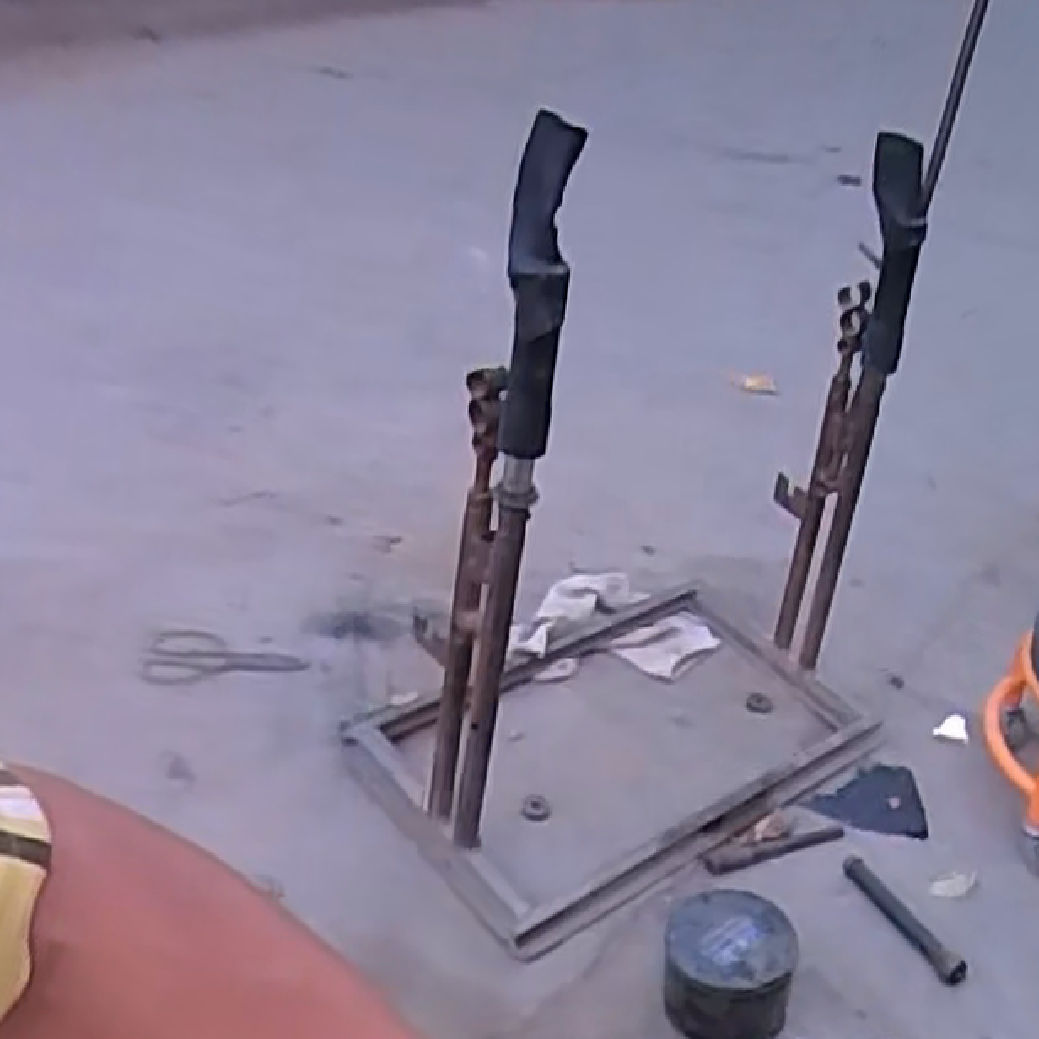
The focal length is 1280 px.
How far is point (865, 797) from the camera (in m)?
1.526
